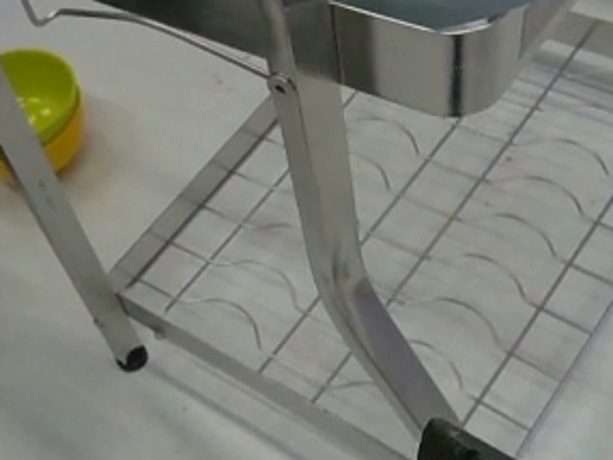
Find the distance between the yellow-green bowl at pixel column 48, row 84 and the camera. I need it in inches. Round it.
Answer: 28
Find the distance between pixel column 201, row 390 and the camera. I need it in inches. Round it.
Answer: 23
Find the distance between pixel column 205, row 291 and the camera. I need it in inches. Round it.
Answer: 23
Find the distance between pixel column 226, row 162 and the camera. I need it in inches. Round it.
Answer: 25
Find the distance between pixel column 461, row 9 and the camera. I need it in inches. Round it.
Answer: 9
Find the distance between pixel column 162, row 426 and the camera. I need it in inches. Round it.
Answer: 22
